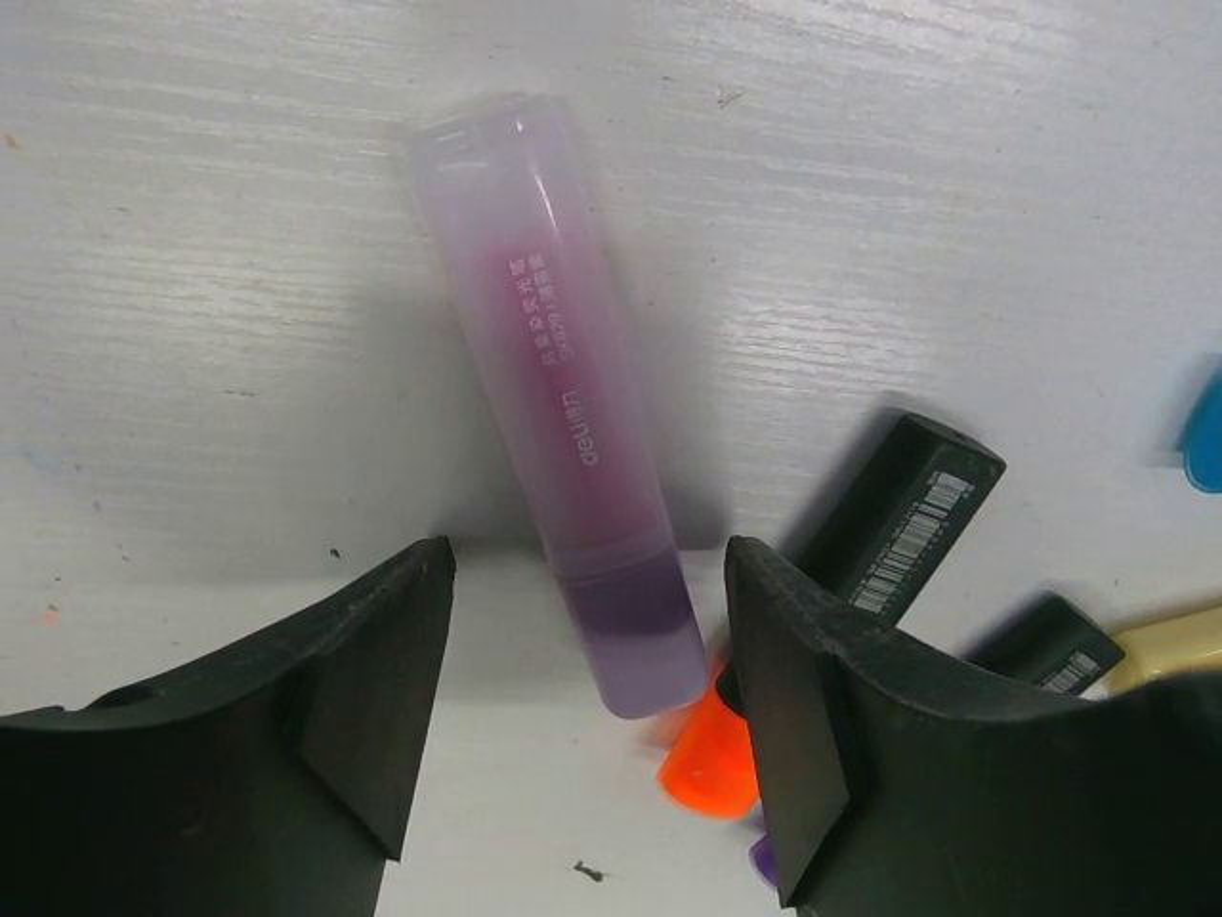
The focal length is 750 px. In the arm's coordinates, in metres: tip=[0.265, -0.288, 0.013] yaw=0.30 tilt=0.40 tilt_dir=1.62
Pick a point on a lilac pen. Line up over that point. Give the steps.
Lilac pen: pixel (503, 195)
Spot straight below the gripper: (587, 550)
Error right in the picture ≈ -0.011 m
Error up in the picture ≈ 0.068 m
Picture right, in the arm's axes = (cos(yaw), sin(yaw)) = (cos(0.30), sin(0.30)) = (0.955, 0.296)
Picture up, in the arm's axes = (-sin(yaw), cos(yaw)) = (-0.296, 0.955)
Move = error right · picture right + error up · picture up = -0.011 · (0.955, 0.296) + 0.068 · (-0.296, 0.955) = (-0.031, 0.062) m
New position = tip + move = (0.265, -0.288) + (-0.031, 0.062) = (0.234, -0.226) m
Length of the move = √((-0.031)² + 0.062²) = 0.069 m
Already lined up (within 0.02 m)? 0.069 ≥ 0.02, so no
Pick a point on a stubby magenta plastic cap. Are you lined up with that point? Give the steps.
Stubby magenta plastic cap: pixel (631, 610)
Spot straight below the gripper: (587, 550)
Error right in the picture ≈ 0.006 m
Error up in the picture ≈ -0.006 m
Picture right, in the arm's axes = (cos(yaw), sin(yaw)) = (cos(0.30), sin(0.30)) = (0.955, 0.296)
Picture up, in the arm's axes = (-sin(yaw), cos(yaw)) = (-0.296, 0.955)
Move = error right · picture right + error up · picture up = 0.006 · (0.955, 0.296) + (-0.006) · (-0.296, 0.955) = (0.008, -0.004) m
New position = tip + move = (0.265, -0.288) + (0.008, -0.004) = (0.273, -0.292) m
Length of the move = √(0.008² + (-0.004)²) = 0.009 m
Lined up (within 0.02 m)? 0.009 < 0.02, so yes
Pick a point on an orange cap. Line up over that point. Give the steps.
Orange cap: pixel (707, 774)
Spot straight below the gripper: (587, 550)
Error right in the picture ≈ 0.025 m
Error up in the picture ≈ -0.060 m
Picture right, in the arm's axes = (cos(yaw), sin(yaw)) = (cos(0.30), sin(0.30)) = (0.955, 0.296)
Picture up, in the arm's axes = (-sin(yaw), cos(yaw)) = (-0.296, 0.955)
Move = error right · picture right + error up · picture up = 0.025 · (0.955, 0.296) + (-0.060) · (-0.296, 0.955) = (0.042, -0.050) m
New position = tip + move = (0.265, -0.288) + (0.042, -0.050) = (0.307, -0.338) m
Length of the move = √(0.042² + (-0.050)²) = 0.065 m
Already lined up (within 0.02 m)? 0.065 ≥ 0.02, so no
